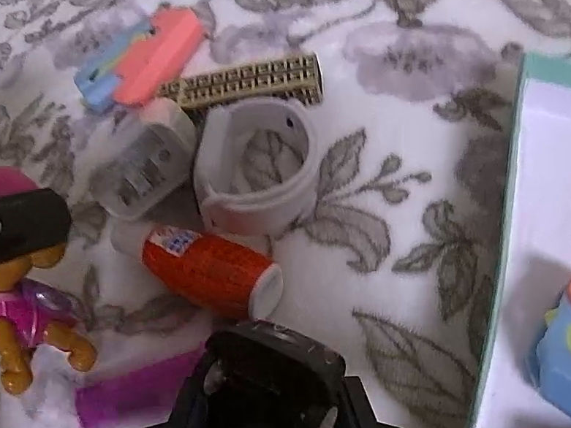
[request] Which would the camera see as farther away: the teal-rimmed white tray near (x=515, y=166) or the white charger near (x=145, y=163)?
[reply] the white charger
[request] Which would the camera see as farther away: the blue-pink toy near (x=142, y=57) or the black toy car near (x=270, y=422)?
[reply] the blue-pink toy
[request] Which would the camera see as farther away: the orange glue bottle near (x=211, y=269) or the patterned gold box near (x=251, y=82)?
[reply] the patterned gold box
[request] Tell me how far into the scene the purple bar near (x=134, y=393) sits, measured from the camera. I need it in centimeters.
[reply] ~15.6 cm
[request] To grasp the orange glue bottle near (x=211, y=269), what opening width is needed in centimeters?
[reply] ~2.5 cm
